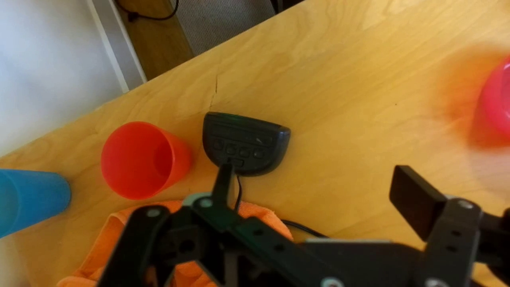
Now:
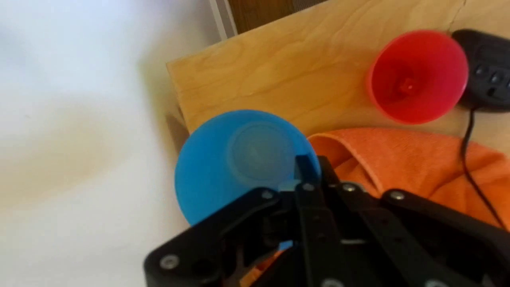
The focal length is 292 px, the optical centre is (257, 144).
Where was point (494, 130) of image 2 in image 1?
[263, 191]
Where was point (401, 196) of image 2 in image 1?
on the gripper
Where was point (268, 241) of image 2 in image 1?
on the gripper
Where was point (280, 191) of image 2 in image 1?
on the gripper
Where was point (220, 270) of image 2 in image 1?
on the gripper
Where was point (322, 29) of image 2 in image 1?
[112, 122]
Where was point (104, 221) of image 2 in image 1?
out of view
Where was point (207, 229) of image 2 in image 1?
on the gripper
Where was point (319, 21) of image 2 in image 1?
[109, 116]
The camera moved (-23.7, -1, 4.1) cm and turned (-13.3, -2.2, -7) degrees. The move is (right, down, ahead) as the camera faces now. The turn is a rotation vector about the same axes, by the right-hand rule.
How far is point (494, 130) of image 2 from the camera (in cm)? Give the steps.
Match in image 1: (263, 191)
Lens distortion: small
Without the rotation = (263, 191) rotated by (13.3, 2.2, 7) degrees = (273, 124)
Disparity in x = 273 − 494 = -221 px
Pixels from centre = 273 − 257 = 16 px
Depth = (focal length × move right − pixels from centre × move ahead) ÷ disparity = (292 × (-23.7) − 16 × 4.1) ÷ (-221) = (-6920.4 − 65.6) ÷ (-221) = -6986 ÷ (-221) = 31.6 cm
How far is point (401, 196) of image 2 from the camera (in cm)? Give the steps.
Match in image 1: it moves with the camera, so can't triangulate
Estimated depth ≈ 11.8 cm
